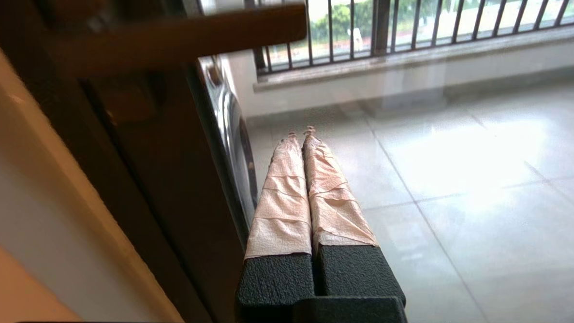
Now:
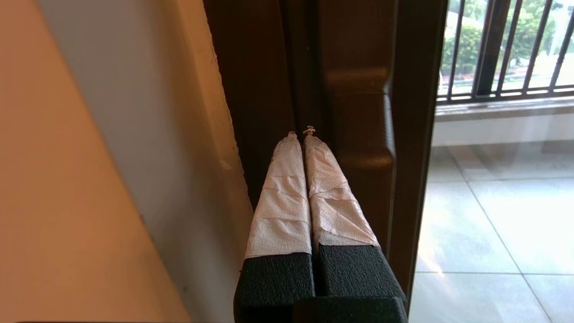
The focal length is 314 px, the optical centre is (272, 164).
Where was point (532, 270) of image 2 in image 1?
[422, 198]
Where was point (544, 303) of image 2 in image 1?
[430, 222]
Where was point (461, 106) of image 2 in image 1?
[363, 62]
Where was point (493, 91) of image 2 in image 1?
[389, 45]
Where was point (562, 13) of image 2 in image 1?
out of view
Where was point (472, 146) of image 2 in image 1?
[376, 98]
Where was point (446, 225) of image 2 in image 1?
[356, 171]
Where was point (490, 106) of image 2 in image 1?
[388, 60]
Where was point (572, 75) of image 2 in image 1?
[449, 28]
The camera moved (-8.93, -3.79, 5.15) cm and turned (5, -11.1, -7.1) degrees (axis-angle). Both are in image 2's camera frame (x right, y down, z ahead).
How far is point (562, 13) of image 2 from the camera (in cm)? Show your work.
Same point in image 1: out of view, so can't triangulate
Depth ≈ 149.9 cm
